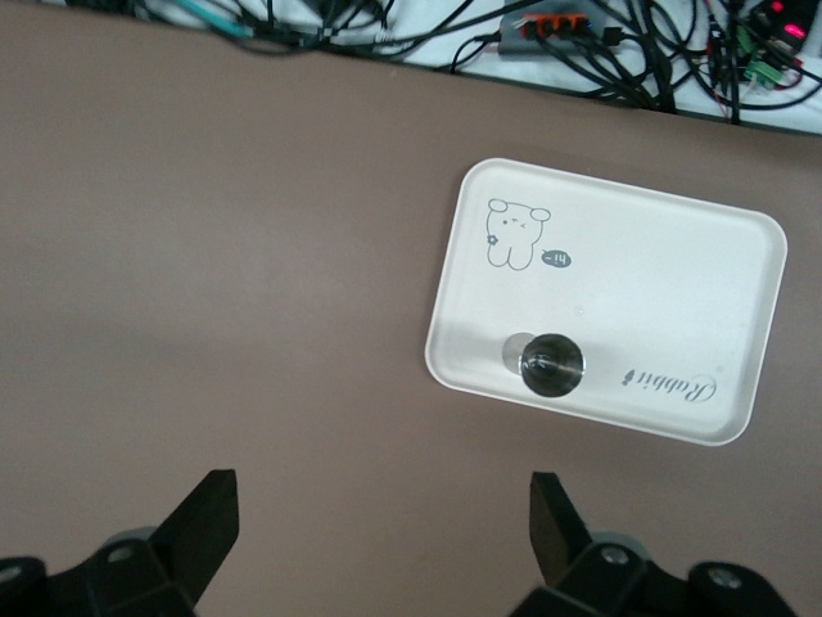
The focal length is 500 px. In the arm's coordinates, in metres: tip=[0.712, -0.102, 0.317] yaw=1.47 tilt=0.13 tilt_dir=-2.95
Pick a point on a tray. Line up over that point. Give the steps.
Tray: pixel (668, 277)
Spot straight below the gripper: (418, 390)
Gap right in the picture ≈ 0.241 m
Gap up in the picture ≈ 0.105 m
Picture right, in the arm's axes = (cos(yaw), sin(yaw)) = (cos(1.47), sin(1.47)) = (0.101, 0.995)
Picture up, in the arm's axes = (-sin(yaw), cos(yaw)) = (-0.995, 0.101)
Move = gap right * picture right + gap up * picture up = 0.241 * (0.101, 0.995) + 0.105 * (-0.995, 0.101) = (-0.080, 0.250) m
Target = tip + move = (0.712, -0.102) + (-0.080, 0.250) = (0.632, 0.148) m
Distance to move = sqrt((-0.080)^2 + 0.250^2) = 0.262 m
Lined up before the move (within 0.02 m)? 0.262 >= 0.02, so no
